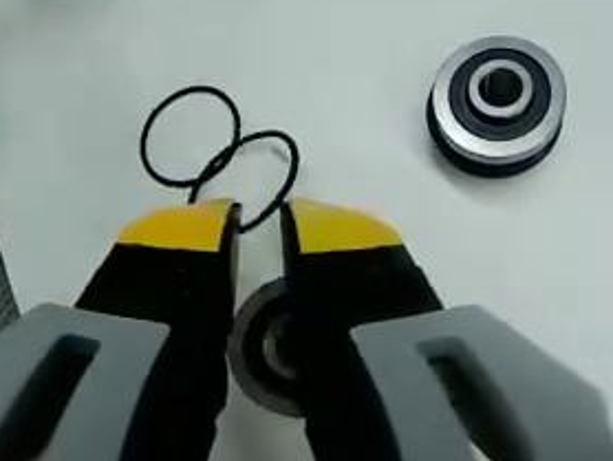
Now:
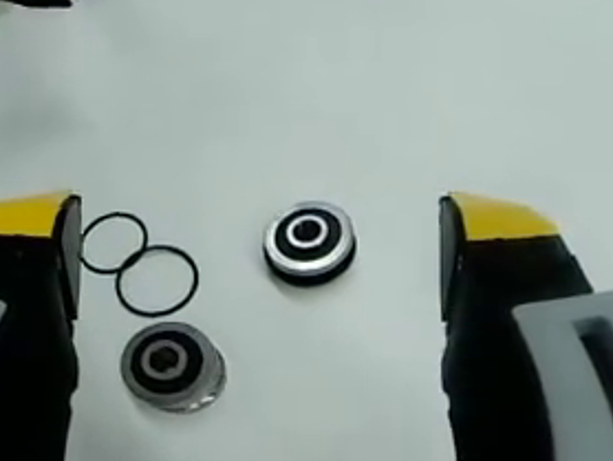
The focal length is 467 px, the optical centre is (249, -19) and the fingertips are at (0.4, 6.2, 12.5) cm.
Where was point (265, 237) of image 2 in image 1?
[432, 101]
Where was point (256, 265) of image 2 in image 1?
[418, 149]
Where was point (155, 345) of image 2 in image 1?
[276, 323]
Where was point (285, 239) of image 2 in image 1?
[468, 103]
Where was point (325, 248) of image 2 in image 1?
[532, 113]
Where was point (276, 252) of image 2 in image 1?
[454, 126]
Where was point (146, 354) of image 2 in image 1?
[269, 338]
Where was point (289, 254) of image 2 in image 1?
[477, 128]
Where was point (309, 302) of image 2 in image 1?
[505, 200]
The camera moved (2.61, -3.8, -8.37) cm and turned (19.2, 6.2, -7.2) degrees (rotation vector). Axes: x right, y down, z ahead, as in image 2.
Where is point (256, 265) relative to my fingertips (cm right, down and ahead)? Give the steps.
In image 1: (418, 149)
Lens distortion: too large to triangulate
Depth ≈ 19.7 cm
Right of the camera ≈ 0.4 cm
Down from the camera ≈ 13.8 cm
Offset = (right, down, depth) - fingertips = (0.4, 13.8, 19.7) - (0.4, 6.2, 12.5) = (0.0, 7.6, 7.2) cm
If I closed now, would that point be between the fingertips? no
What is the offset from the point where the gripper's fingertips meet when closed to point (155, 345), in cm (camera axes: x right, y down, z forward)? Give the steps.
In image 1: (276, 323)
Lens distortion: too large to triangulate
Depth ≈ 14.6 cm
Right of the camera ≈ -3.9 cm
Down from the camera ≈ 15.0 cm
Offset = (right, down, depth) - fingertips = (-3.9, 15.0, 14.6) - (0.4, 6.2, 12.5) = (-4.3, 8.8, 2.1) cm
If I closed now, would that point be between the fingertips? no
